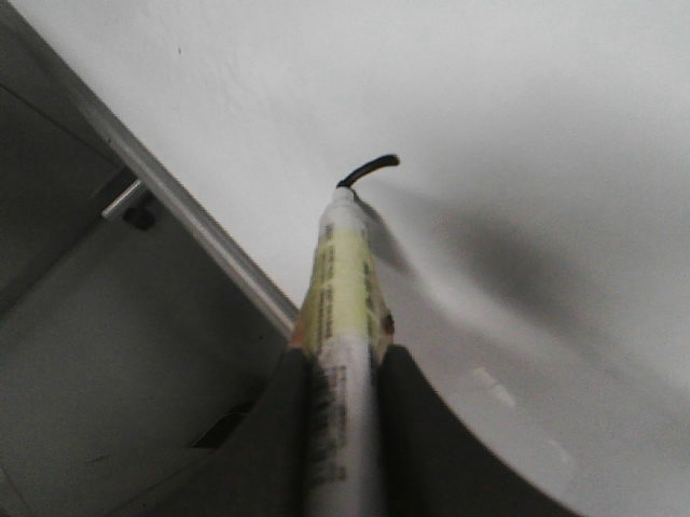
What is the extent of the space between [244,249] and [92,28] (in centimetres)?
13.2

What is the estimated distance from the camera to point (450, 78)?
0.14 metres

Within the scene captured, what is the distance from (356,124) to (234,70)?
0.201ft

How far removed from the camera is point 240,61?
192 mm

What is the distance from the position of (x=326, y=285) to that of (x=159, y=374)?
108.3cm

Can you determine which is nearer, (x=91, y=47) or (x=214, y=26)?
(x=214, y=26)

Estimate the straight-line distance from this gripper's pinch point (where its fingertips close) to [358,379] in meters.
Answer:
0.02

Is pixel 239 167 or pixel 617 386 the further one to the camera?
pixel 239 167

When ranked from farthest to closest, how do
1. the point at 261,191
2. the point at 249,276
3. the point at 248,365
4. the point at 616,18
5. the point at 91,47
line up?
the point at 248,365 > the point at 91,47 > the point at 249,276 > the point at 261,191 > the point at 616,18

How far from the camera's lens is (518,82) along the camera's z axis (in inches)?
4.86

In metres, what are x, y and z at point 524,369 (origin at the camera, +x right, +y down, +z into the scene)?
(0.053, 0.037, 0.160)

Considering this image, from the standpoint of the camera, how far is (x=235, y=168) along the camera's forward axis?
219 mm

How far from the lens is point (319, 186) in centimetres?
18.8

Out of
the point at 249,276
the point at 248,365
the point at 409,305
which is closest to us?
the point at 409,305

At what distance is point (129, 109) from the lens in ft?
0.86

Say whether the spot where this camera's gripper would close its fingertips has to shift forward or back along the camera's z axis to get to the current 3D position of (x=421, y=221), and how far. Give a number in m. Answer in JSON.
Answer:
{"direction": "forward", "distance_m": 0.045}

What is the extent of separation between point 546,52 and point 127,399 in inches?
44.40

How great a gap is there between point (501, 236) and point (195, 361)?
3.444 ft

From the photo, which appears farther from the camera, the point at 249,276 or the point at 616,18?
the point at 249,276

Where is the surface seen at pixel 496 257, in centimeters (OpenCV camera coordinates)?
(4.1, 0.3, 14.9)

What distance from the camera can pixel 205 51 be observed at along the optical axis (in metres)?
0.20

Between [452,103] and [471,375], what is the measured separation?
0.09 metres

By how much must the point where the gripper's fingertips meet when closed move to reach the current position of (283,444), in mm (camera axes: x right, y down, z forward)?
(-10, -3, -39)

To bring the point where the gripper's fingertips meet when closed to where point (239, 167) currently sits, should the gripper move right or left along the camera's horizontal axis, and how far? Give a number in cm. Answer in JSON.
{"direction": "left", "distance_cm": 4.6}

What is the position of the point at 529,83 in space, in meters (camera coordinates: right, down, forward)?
(0.041, -0.038, 0.122)

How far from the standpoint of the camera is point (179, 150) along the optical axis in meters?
0.24

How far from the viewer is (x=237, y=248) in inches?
9.56
